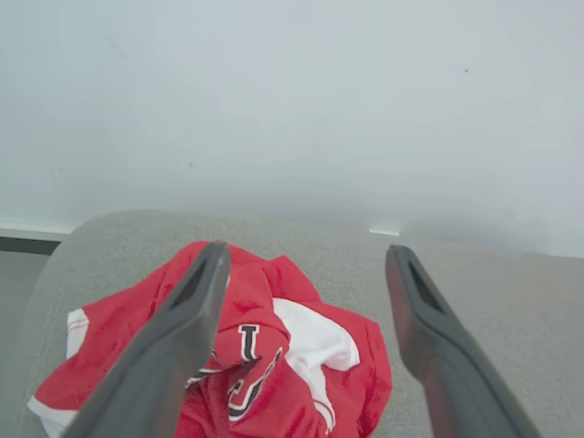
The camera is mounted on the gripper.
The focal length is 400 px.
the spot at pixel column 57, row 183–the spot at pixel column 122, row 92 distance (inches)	8
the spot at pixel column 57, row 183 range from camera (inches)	26
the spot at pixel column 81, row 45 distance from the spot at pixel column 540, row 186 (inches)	31
